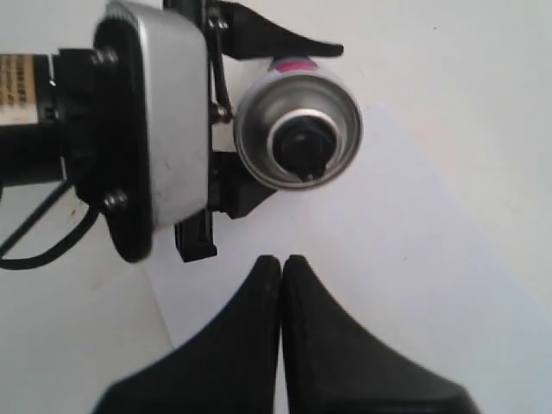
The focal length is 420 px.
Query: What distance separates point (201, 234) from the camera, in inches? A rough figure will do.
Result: 10in
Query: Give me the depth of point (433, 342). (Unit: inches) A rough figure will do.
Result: 11in
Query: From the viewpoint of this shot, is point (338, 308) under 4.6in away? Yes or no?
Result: yes
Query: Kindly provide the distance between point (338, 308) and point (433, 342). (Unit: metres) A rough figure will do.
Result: 0.21m
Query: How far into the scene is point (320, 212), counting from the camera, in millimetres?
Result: 317mm
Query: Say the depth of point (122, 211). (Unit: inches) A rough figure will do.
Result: 6in
